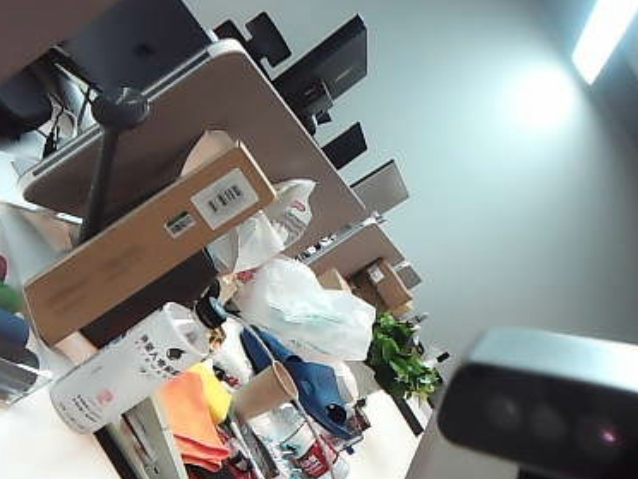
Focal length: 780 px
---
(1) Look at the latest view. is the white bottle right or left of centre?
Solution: Left.
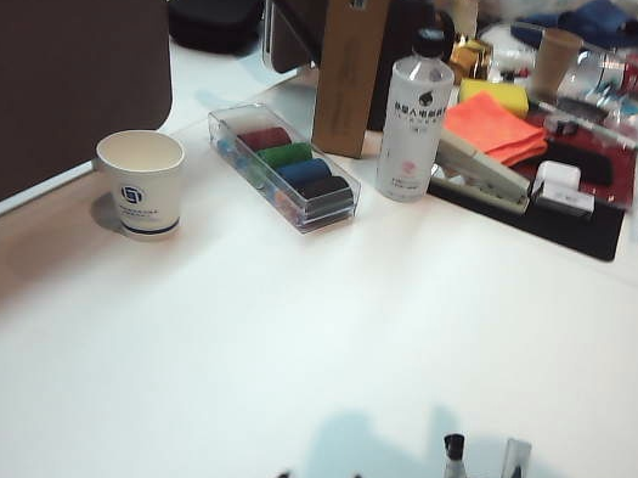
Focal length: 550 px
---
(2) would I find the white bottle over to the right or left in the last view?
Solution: Right.
